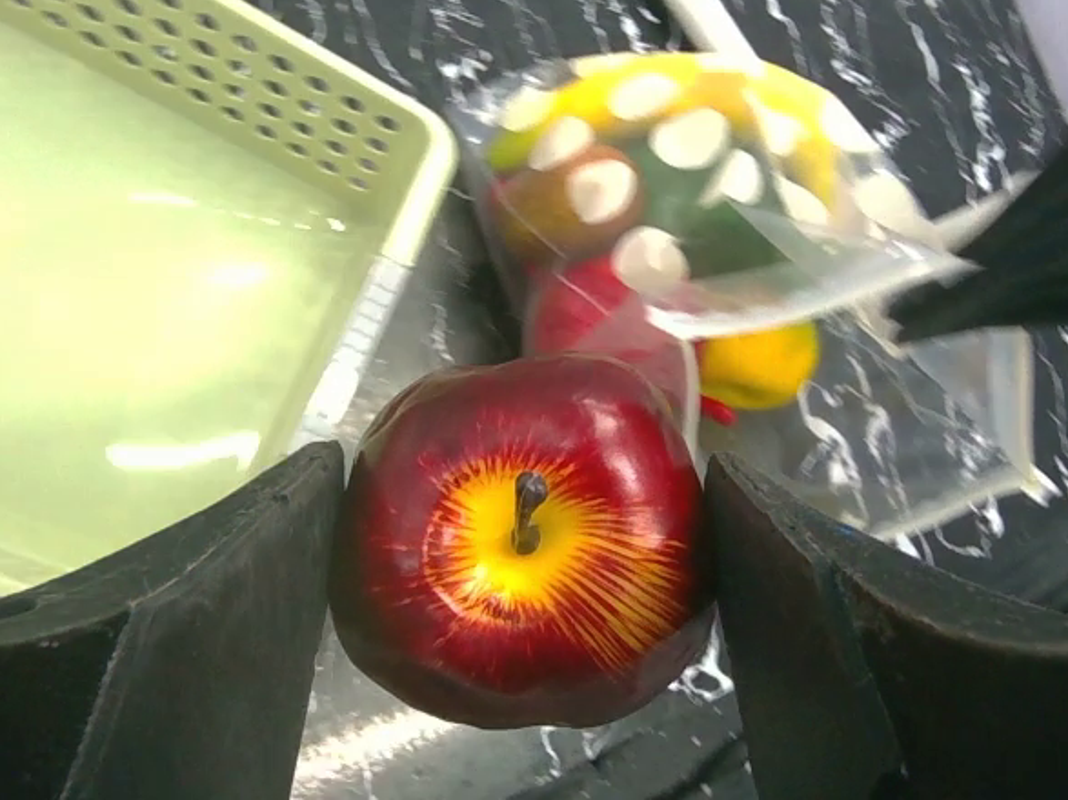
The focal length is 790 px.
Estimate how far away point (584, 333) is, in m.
0.30
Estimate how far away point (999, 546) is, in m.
0.49
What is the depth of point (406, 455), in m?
0.13
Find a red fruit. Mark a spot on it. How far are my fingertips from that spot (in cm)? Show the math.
Where the fingertips would meet: at (522, 465), depth: about 14.9 cm
Red fruit: at (519, 573), depth: about 12.4 cm
Forward = object depth - fingertip depth = 12.4 - 14.9 = -2.5 cm
Right of the fingertips: about 0.0 cm
Down from the fingertips: about 1.4 cm
Distance = sqrt(forward^2 + right^2 + down^2) = sqrt((-2.5)^2 + 0.0^2 + 1.4^2) = 2.9 cm
